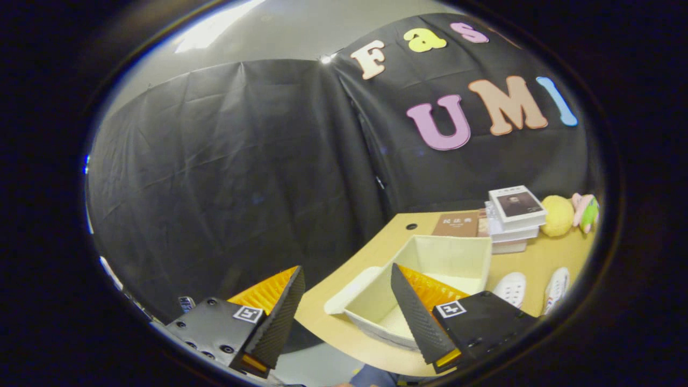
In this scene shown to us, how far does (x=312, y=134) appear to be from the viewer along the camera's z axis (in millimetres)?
819

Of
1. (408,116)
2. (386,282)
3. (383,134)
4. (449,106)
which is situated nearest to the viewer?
(386,282)

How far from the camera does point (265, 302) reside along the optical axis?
0.257 feet

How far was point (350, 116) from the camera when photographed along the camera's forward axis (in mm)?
978

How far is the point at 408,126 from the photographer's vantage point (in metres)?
0.890

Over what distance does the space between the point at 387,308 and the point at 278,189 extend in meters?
0.625

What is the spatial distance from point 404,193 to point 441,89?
2.492 feet

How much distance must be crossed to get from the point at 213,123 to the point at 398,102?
3.179ft

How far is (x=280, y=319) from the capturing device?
0.070 meters

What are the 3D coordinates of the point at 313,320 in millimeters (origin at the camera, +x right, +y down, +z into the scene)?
(-97, 384, 374)

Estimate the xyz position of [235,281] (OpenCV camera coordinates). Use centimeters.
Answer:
(-43.8, 36.4, 51.2)

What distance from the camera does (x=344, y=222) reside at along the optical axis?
90.4 centimetres

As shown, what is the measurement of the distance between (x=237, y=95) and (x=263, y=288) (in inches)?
35.24

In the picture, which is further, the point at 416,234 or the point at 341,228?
the point at 341,228

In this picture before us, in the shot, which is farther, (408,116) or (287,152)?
(408,116)

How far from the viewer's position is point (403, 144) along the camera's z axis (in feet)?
3.136

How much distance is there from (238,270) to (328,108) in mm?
1047

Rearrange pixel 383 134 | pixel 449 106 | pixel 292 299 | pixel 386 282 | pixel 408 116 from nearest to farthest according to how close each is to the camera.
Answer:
1. pixel 292 299
2. pixel 386 282
3. pixel 449 106
4. pixel 408 116
5. pixel 383 134

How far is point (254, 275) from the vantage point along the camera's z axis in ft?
1.878

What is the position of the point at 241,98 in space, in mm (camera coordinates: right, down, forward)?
(-488, -538, 566)

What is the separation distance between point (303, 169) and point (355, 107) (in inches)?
26.43

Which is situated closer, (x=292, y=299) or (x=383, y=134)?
(x=292, y=299)

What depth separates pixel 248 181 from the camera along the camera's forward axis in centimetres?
60.7
